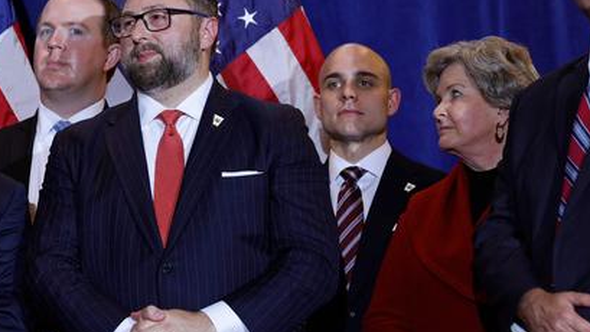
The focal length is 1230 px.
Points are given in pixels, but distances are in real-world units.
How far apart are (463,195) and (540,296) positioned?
103 cm

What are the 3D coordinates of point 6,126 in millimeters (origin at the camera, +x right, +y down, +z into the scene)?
(-1013, -139, 4305)

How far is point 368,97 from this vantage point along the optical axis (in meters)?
4.14

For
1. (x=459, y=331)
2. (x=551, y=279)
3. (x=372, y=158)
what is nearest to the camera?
(x=551, y=279)

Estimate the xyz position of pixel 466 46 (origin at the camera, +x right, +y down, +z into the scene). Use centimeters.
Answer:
(52, -36, 372)

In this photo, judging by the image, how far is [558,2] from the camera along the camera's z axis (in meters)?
4.86

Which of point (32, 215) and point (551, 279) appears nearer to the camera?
point (551, 279)

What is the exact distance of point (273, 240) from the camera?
2.98 metres

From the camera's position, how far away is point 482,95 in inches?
144

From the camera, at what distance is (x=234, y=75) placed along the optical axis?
4.57m

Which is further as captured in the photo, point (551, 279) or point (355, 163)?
point (355, 163)

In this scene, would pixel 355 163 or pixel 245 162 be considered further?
pixel 355 163

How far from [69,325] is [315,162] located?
2.35ft

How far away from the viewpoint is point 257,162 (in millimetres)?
2991

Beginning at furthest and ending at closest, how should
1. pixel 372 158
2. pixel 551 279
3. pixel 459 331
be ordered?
pixel 372 158
pixel 459 331
pixel 551 279

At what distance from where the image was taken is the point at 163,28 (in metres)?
3.12

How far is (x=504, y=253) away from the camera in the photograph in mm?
2699

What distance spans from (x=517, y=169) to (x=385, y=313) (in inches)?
32.4

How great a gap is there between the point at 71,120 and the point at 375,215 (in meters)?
1.04

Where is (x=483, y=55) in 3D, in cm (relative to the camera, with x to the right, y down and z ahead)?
(56, -33, 368)

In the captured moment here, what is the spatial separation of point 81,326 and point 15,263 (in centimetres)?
44

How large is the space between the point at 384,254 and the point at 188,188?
3.29ft

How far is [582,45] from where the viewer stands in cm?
487
